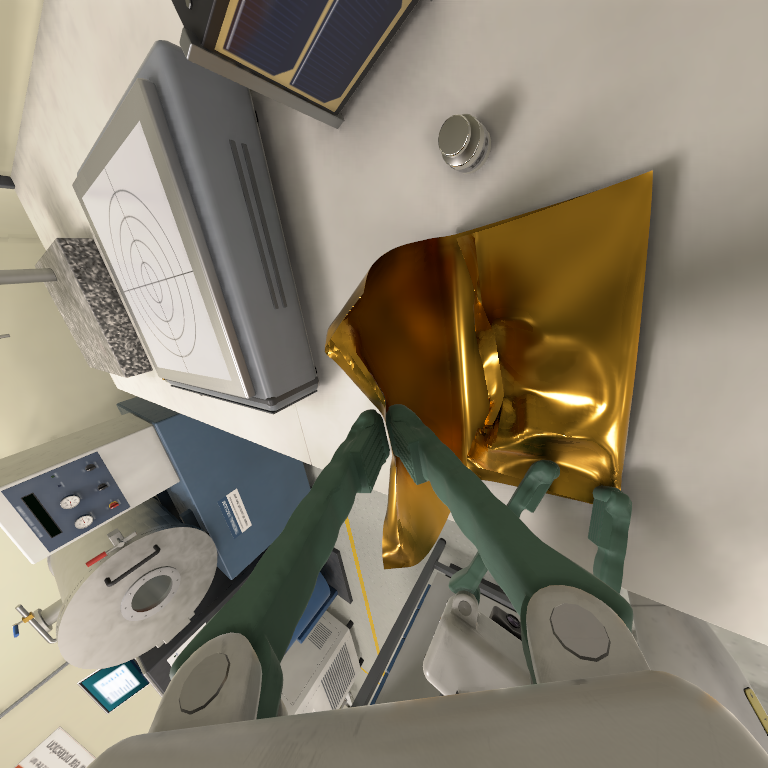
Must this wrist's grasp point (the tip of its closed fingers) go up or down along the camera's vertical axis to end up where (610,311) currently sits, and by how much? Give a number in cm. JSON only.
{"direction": "up", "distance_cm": 7.0}

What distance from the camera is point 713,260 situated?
0.142 meters

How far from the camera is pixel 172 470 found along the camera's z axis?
1.418 m

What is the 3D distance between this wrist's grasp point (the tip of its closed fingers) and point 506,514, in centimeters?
9.7

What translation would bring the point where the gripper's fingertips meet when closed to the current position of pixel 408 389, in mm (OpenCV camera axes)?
(16, -24, 32)

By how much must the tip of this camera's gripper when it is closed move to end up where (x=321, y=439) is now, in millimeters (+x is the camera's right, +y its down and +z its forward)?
(-95, 53, 236)

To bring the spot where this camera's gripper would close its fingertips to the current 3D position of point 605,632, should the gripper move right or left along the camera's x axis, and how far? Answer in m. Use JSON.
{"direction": "right", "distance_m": 0.039}

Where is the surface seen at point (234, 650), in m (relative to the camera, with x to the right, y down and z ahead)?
(-0.033, 0.060, 0.062)

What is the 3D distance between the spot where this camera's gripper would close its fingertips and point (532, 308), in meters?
0.123

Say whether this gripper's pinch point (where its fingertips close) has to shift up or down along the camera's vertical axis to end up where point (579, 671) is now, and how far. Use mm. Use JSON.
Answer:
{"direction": "down", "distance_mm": 21}

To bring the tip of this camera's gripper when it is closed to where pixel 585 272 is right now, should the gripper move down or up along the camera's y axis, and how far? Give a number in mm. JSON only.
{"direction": "up", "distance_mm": 92}

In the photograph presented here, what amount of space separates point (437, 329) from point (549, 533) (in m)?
0.214

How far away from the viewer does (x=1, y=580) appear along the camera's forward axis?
1474 mm

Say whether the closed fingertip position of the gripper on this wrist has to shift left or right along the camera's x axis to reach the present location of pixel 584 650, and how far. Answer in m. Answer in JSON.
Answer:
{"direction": "right", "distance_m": 0.034}

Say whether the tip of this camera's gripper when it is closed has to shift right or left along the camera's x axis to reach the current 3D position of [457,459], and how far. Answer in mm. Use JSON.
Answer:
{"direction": "right", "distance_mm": 28}

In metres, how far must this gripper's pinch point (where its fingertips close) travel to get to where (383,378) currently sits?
0.034

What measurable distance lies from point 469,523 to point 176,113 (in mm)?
334

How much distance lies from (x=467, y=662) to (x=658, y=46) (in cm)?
35.2

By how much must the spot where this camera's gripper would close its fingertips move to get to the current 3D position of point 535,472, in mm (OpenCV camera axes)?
(111, 38, 33)

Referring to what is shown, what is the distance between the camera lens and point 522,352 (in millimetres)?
200
